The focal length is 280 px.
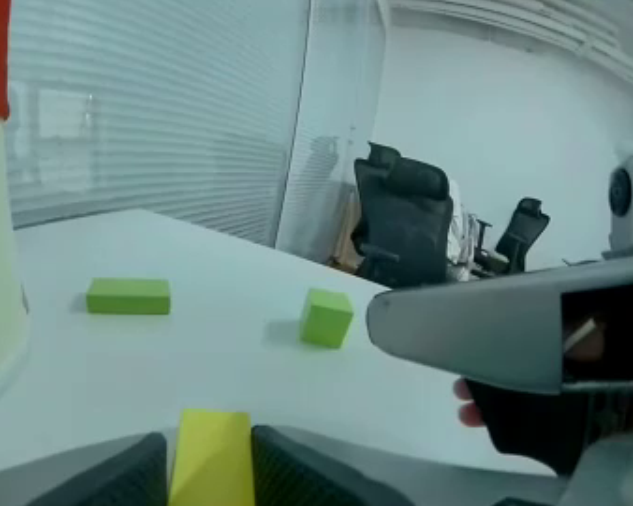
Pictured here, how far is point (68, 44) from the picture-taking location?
26.2 centimetres

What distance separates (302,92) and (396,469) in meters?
1.243

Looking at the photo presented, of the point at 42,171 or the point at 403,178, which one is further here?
the point at 403,178

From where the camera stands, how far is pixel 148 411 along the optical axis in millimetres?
102

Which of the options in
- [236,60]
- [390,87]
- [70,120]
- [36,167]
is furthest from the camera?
[390,87]

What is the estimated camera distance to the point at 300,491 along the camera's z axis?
0.064 meters

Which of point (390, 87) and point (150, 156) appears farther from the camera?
point (390, 87)

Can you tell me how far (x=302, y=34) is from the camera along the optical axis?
999mm

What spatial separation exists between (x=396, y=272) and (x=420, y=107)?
246.5 centimetres

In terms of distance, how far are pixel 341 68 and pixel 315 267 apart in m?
1.610

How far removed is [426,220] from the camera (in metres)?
1.595

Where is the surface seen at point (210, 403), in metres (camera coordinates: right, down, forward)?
(-0.048, 0.076, 0.121)

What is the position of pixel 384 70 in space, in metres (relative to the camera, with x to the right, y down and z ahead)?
(0.871, -2.010, 3.113)

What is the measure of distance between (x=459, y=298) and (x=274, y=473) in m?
0.083

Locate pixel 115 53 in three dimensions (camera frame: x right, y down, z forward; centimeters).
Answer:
(-29.4, -35.1, 34.4)

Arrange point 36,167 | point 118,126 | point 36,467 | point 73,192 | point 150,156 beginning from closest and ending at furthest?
point 36,467
point 36,167
point 73,192
point 118,126
point 150,156

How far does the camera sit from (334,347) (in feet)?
0.670

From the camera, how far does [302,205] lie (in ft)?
4.962

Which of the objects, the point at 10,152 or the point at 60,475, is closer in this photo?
the point at 60,475

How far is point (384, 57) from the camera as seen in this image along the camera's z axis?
3015 mm

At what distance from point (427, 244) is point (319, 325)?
150.9 centimetres

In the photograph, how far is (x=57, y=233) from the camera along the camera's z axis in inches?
9.91
